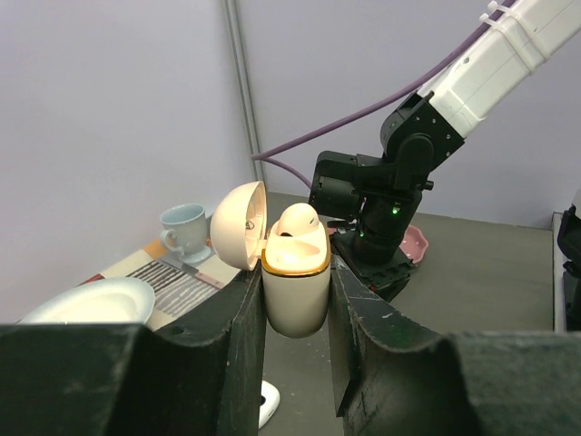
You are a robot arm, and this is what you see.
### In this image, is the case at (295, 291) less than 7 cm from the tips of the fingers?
Yep.

